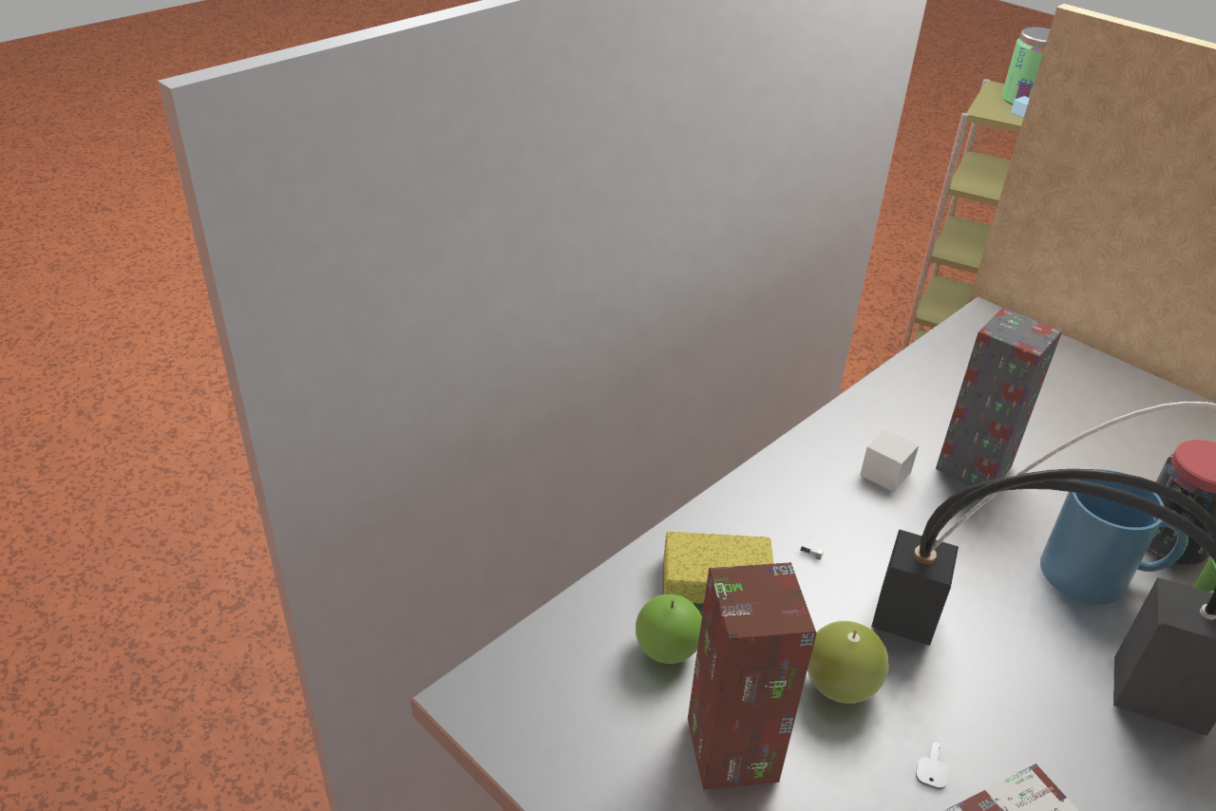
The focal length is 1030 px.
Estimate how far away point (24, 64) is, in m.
4.04
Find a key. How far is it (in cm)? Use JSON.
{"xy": [932, 770], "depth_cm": 90.0}
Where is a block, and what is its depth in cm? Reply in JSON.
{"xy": [888, 460], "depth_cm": 116.9}
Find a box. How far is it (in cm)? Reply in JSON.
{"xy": [997, 397], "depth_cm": 112.3}
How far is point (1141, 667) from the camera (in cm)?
92.5
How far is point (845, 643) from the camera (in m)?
0.93
